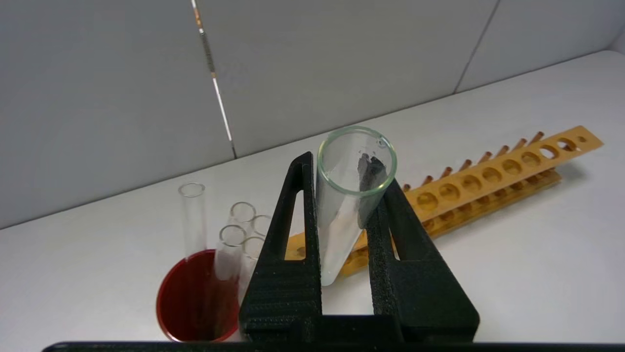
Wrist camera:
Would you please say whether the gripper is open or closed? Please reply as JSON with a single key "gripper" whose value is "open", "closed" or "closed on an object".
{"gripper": "closed on an object"}
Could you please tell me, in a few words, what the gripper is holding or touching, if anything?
A clear glass tube
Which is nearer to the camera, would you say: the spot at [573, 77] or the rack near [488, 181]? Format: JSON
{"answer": "rack near [488, 181]"}
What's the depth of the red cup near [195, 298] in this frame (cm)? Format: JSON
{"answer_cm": 29.8}
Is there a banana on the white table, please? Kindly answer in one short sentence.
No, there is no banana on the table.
